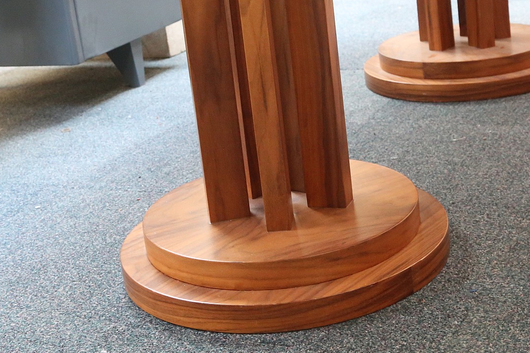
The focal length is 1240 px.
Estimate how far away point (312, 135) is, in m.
1.802
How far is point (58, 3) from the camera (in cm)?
261.2
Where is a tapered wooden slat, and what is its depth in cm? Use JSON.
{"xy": [253, 29], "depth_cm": 171.1}
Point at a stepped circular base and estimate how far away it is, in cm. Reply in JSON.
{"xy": [292, 298], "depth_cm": 165.1}
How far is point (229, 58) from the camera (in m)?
1.773
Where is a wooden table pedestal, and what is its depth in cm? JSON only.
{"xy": [269, 123], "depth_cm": 172.9}
